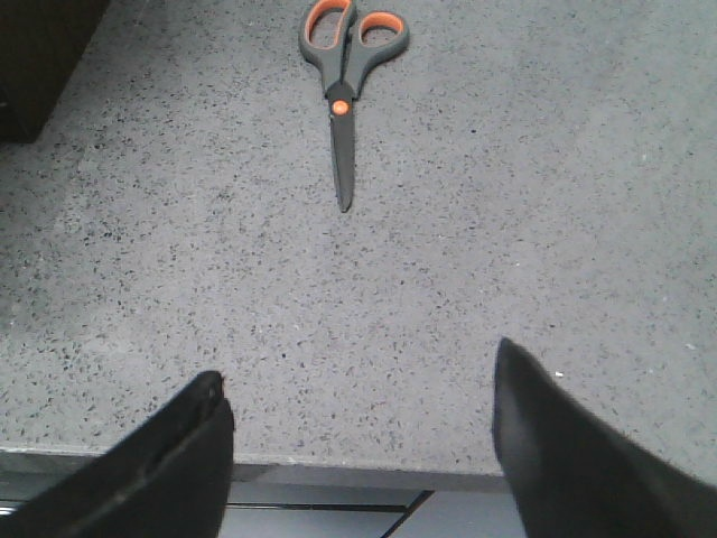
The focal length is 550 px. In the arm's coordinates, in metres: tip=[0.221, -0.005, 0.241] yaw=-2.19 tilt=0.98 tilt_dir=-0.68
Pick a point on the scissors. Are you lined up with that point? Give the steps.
Scissors: at (344, 62)
Where the gripper would land, going straight down: (345, 527)
Error right in the picture ≈ 0.000 m
Error up in the picture ≈ 0.291 m
Picture right, in the arm's axes = (cos(yaw), sin(yaw)) = (cos(-2.19), sin(-2.19)) = (-0.580, -0.814)
Picture up, in the arm's axes = (-sin(yaw), cos(yaw)) = (0.814, -0.580)
Move = error right × picture right + error up × picture up = 0.000 × (-0.580, -0.814) + 0.291 × (0.814, -0.580) = (0.237, -0.169) m
New position = tip + move = (0.221, -0.005) + (0.237, -0.169) = (0.458, -0.174) m
Distance to move = √(0.237² + (-0.169)²) = 0.291 m
Lined up (within 0.02 m)? 0.291 ≥ 0.02, so no
